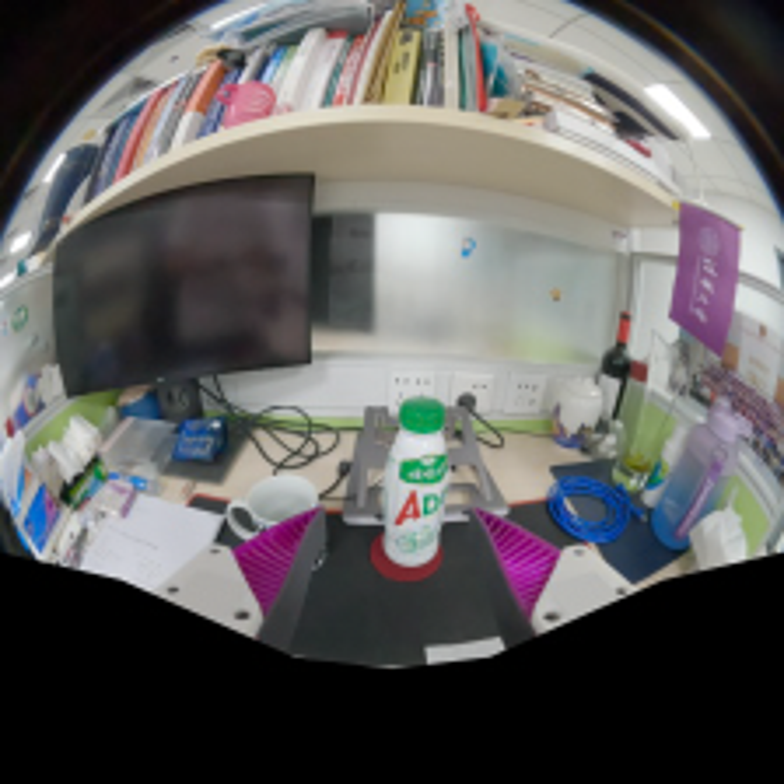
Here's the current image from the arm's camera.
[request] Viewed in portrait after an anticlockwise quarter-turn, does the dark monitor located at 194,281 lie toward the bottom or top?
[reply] bottom
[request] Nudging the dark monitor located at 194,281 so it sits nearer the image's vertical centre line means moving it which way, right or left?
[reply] right
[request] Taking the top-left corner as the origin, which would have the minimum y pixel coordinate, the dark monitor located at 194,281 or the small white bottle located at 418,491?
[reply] the dark monitor
